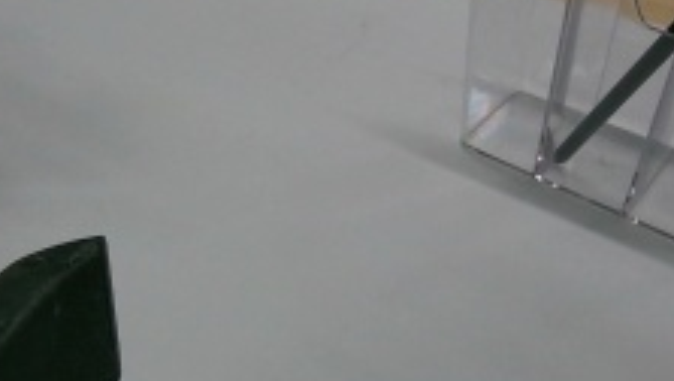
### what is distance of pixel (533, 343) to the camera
0.232 meters.

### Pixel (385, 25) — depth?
0.407 meters.

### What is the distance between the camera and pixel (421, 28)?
0.403 meters.

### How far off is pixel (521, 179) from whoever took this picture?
0.296 meters.

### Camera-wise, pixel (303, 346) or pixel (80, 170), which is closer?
Pixel (303, 346).

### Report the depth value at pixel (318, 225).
0.283 meters.

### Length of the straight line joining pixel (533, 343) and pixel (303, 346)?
0.083 meters.

